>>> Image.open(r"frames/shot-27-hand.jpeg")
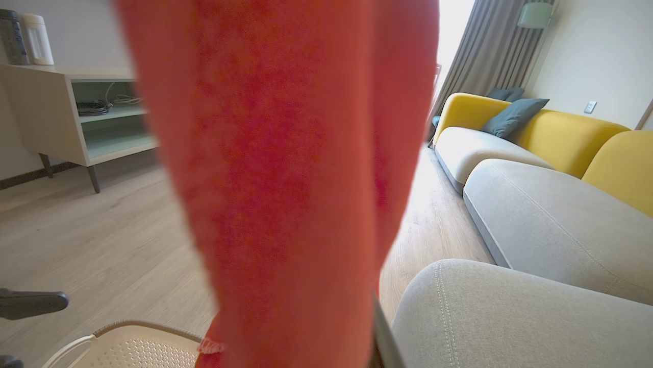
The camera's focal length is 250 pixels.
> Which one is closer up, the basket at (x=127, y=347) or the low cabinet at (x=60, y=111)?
The basket.
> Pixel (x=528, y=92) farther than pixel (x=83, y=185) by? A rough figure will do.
157 cm.
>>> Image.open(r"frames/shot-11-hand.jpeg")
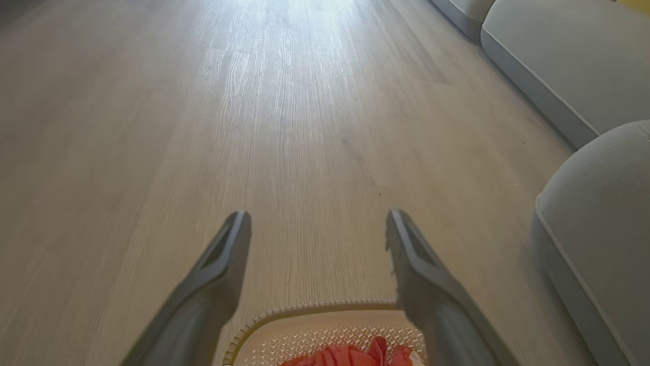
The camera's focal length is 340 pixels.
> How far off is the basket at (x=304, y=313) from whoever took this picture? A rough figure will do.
40 cm.
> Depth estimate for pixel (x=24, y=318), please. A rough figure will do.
48 cm.
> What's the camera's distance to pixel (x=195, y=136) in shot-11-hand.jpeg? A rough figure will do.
82 cm.
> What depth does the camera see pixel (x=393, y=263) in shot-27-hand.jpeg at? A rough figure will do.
100 cm.
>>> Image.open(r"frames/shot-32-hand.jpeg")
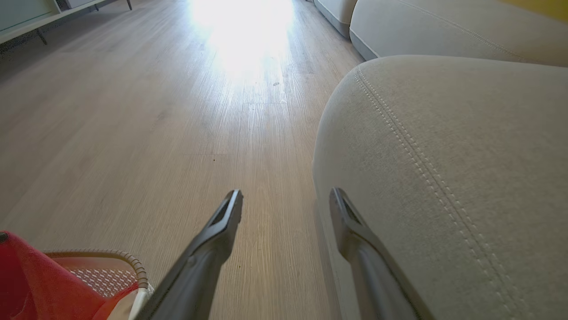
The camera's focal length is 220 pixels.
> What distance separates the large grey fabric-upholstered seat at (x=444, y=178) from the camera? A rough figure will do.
17 cm.
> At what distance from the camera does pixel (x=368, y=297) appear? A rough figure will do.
6 cm.
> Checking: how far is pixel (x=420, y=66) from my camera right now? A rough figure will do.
27 cm.
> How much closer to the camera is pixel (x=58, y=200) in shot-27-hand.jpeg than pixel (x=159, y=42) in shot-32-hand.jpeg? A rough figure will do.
30 cm.
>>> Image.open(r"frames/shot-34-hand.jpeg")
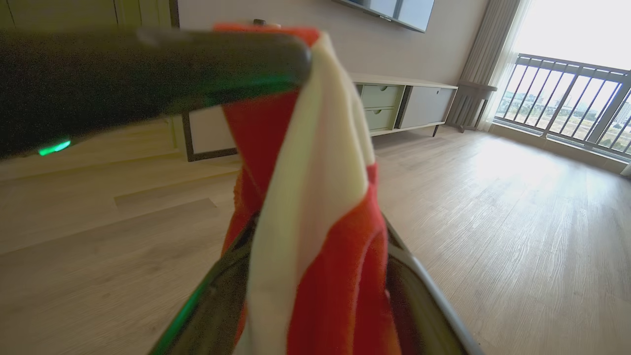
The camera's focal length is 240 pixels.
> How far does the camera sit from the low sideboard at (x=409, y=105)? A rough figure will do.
187 cm.
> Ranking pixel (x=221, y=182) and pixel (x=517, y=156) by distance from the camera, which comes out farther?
Pixel (x=517, y=156).
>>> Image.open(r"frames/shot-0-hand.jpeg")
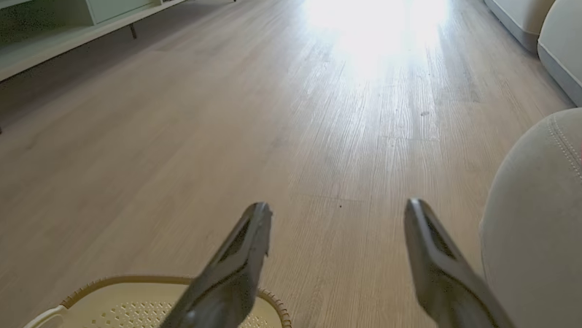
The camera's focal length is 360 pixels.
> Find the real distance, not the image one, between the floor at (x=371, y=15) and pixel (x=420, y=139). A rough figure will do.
148 cm.
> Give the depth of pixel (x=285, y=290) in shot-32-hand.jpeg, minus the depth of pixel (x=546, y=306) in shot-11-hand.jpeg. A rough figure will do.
-23 cm.
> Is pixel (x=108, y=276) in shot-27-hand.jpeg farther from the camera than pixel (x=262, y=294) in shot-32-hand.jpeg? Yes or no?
Yes.
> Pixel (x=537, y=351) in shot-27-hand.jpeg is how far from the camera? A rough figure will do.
31 cm.
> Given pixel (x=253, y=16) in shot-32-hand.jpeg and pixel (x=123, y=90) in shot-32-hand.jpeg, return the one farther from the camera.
Pixel (x=253, y=16) in shot-32-hand.jpeg.
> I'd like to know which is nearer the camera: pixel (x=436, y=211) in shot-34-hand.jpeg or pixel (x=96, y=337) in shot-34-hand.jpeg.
Pixel (x=96, y=337) in shot-34-hand.jpeg.
